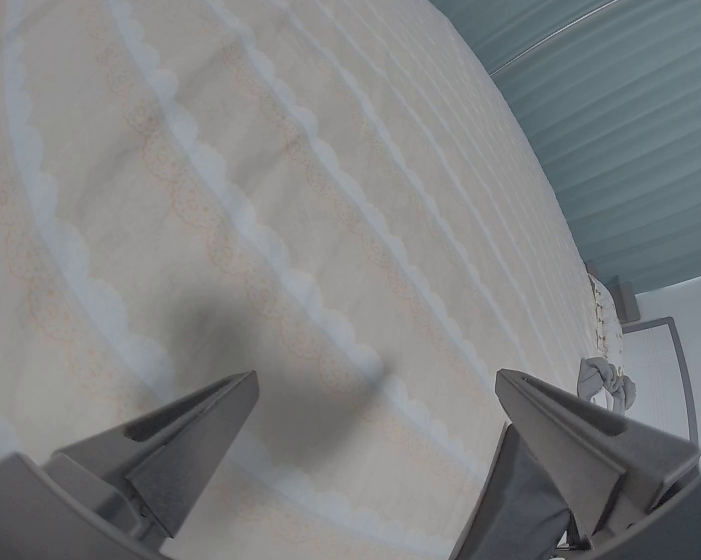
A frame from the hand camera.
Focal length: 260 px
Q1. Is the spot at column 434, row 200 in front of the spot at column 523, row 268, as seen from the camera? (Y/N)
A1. Y

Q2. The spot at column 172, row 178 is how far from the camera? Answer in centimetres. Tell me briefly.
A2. Close to 10.7 cm.

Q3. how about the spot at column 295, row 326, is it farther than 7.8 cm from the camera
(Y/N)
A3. Y

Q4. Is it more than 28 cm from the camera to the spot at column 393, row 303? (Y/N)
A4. N

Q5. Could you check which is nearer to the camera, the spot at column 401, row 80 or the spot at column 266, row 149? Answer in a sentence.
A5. It looks like the spot at column 266, row 149 is nearer.

